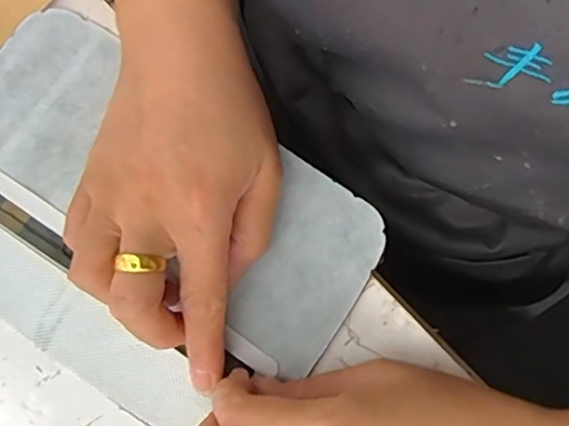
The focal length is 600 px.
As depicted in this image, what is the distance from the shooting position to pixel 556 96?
0.168m

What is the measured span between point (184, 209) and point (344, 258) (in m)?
0.077

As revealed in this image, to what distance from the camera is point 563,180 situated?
211mm

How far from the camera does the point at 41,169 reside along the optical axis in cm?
27.0

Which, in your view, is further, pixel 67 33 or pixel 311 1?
pixel 67 33

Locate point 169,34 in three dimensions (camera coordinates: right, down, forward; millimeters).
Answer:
(-46, -70, 238)

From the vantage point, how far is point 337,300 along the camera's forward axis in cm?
26.1

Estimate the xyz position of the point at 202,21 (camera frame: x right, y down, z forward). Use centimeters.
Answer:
(-3.3, -7.6, 23.9)

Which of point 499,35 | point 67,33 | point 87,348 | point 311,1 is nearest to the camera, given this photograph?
point 499,35

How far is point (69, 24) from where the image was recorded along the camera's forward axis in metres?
0.284

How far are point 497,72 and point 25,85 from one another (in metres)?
0.211

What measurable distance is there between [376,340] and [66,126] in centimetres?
17.0

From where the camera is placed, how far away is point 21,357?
0.256m

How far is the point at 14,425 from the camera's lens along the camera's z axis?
250 mm

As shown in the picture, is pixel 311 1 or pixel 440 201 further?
pixel 440 201

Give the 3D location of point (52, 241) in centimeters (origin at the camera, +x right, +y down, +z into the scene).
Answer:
(-10.3, 1.3, 26.4)

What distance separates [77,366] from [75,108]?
117mm

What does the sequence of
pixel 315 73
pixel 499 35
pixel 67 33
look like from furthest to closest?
pixel 315 73
pixel 67 33
pixel 499 35

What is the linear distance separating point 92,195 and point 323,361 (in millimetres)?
119

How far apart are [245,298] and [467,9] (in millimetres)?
151

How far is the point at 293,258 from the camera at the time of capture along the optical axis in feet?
0.870

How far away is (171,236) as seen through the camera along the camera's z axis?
23.1 centimetres
